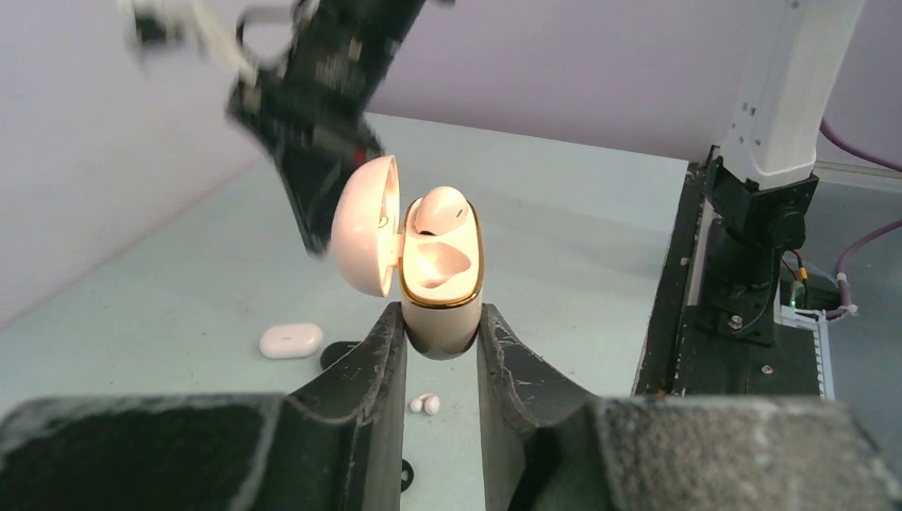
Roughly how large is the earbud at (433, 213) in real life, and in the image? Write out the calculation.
Physical size ≈ 1.7 cm
Opposite edges: (414, 224), (465, 198)
Size in pixels = √((465 − 414)² + (224 − 198)²) = 57 px
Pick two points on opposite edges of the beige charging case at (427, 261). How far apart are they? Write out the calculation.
Physical size ≈ 4.9 cm
Opposite edges: (348, 182), (480, 313)
Size in pixels = √((480 − 348)² + (313 − 182)²) = 186 px
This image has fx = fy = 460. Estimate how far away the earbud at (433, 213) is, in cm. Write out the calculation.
Distance from the camera = focal length × physical size / size in pixels = 460 × 1.7 / 57 = 13.7 cm
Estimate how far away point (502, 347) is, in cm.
10.3
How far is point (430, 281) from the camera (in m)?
0.12
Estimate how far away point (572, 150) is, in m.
0.78
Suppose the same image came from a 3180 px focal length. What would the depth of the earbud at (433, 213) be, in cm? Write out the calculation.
Distance from the camera = focal length × physical size / size in pixels = 3180 × 1.7 / 57 = 94.8 cm
